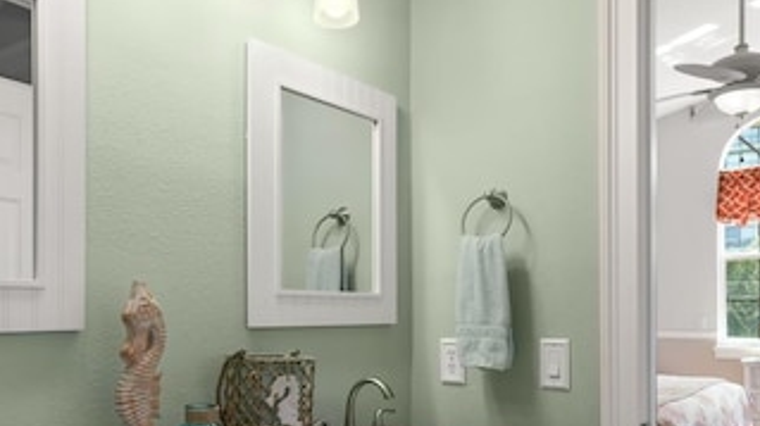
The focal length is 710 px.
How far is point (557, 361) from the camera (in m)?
1.924
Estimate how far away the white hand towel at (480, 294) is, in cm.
194.7
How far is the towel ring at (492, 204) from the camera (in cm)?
202.7
